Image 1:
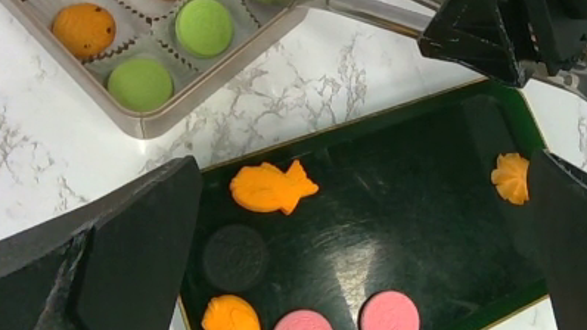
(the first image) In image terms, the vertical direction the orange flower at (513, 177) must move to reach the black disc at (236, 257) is down.
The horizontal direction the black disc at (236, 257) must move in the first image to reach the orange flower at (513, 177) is right.
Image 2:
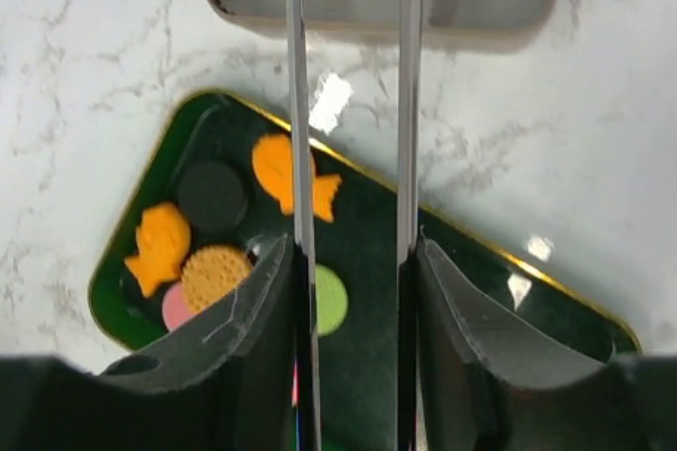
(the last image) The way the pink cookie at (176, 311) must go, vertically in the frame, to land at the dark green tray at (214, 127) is up.
